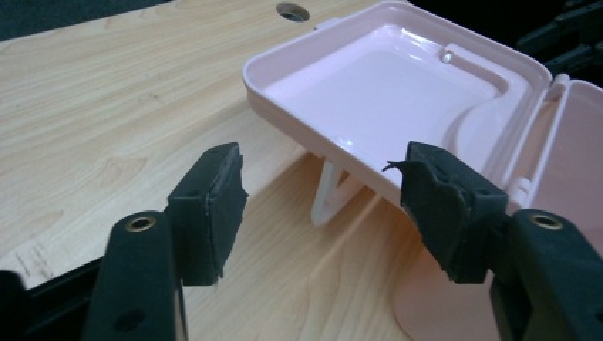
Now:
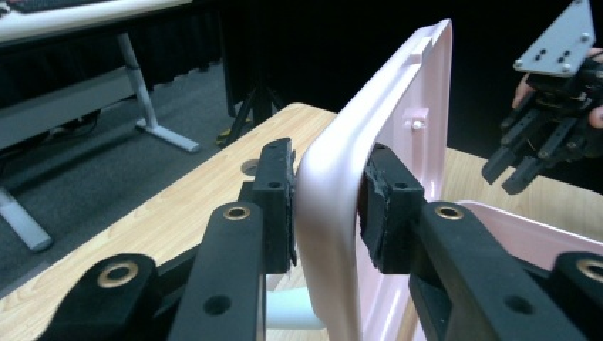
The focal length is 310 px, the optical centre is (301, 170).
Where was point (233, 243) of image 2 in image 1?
on the gripper
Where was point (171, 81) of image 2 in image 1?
out of view
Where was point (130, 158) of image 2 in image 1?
out of view
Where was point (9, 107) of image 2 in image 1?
out of view
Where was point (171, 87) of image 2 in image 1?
out of view
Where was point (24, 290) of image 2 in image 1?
out of view
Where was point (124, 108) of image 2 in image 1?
out of view
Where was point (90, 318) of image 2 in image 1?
on the gripper
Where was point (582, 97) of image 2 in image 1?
out of view
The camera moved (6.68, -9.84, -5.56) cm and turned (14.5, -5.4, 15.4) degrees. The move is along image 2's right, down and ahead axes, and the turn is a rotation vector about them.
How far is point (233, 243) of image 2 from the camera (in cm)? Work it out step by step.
Same point in image 1: it moves with the camera, so can't triangulate
Depth: about 6.5 cm
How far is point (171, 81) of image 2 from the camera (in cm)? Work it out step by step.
Same point in image 1: out of view, so can't triangulate
Depth: about 224.0 cm
